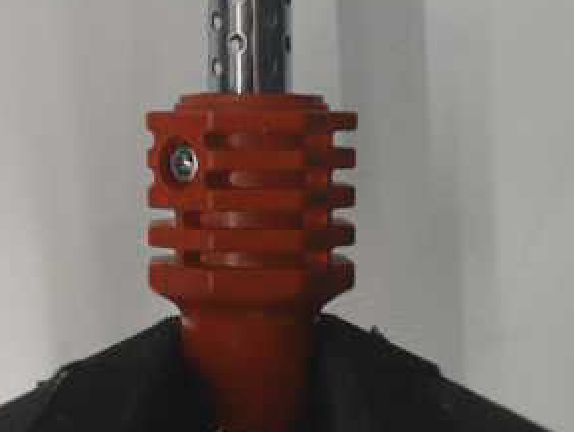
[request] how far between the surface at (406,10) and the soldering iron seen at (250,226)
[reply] 66 mm.
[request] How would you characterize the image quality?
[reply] The image is somewhat soft and low in resolution, with subdued lighting.
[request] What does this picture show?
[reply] The picture shows a close view of what appears to be a soldering iron, with a finned reddish-orange handle and a perforated metal barrel, positioned between dark shapes against a pale grey background.
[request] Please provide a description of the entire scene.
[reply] A reddish-orange, ribbed part with a screw set into its side stands upright in the center, with a shiny, perforated metal tube extending from its top. Dark black shapes flank its lower portion on both sides. The background is a plain, pale grey surface with soft vertical shading.
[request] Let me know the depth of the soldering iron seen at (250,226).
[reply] 146 mm.
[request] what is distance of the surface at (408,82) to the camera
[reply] 200 mm.
